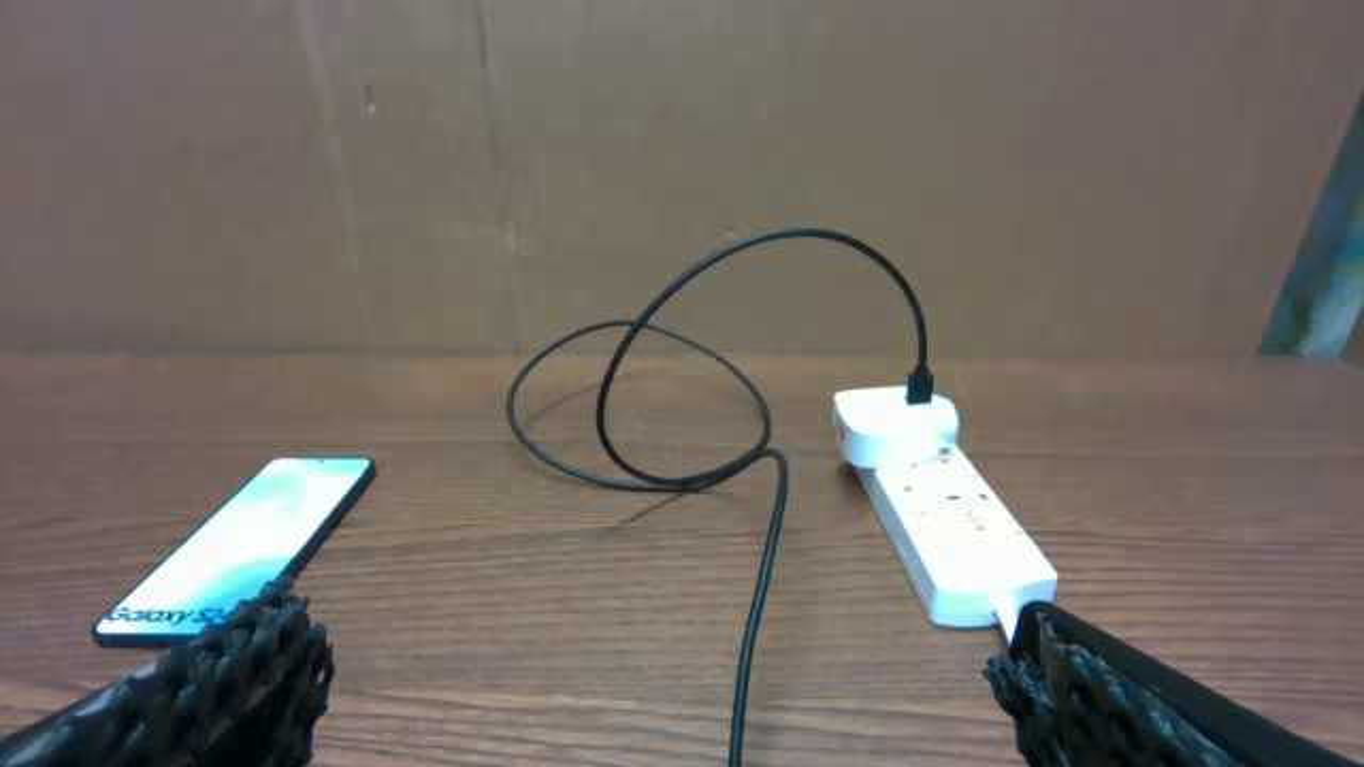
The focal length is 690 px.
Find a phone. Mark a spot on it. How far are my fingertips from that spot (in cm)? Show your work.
Where the fingertips would meet: at (674, 634), depth: about 9.5 cm
Phone: at (237, 548), depth: about 38.4 cm
Ahead = object depth - fingertip depth = 38.4 - 9.5 = 28.9 cm
Right of the fingertips: about -24.5 cm
Down from the fingertips: about 5.9 cm
Distance = sqrt(ahead^2 + right^2 + down^2) = sqrt(28.9^2 + (-24.5)^2 + 5.9^2) = 38.3 cm
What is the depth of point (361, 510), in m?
0.43
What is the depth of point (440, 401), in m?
0.56
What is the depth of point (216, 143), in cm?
57.9
